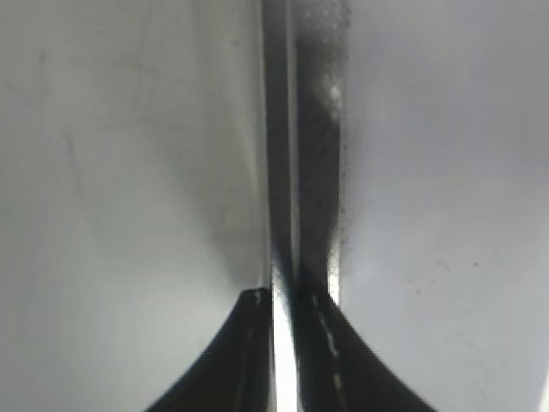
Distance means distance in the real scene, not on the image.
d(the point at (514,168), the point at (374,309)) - 2 inches
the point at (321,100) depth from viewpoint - 4 inches
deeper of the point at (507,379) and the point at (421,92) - the point at (507,379)
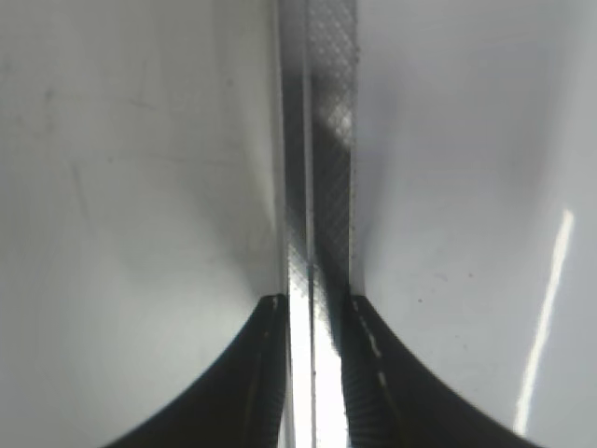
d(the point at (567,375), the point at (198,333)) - 5 inches
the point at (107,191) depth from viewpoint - 4 inches
